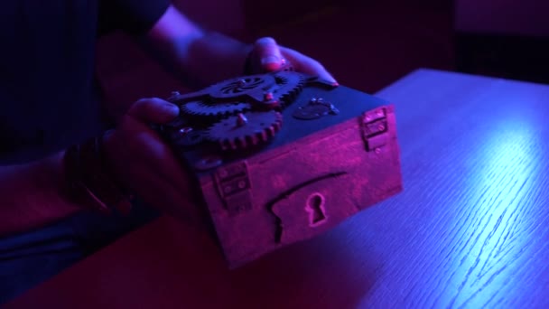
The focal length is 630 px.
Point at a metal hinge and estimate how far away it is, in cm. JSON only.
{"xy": [235, 187], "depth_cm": 53.3}
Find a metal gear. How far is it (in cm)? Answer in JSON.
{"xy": [246, 129], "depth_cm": 54.4}
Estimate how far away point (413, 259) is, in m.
0.618
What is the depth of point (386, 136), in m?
0.590
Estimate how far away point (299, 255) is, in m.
0.645
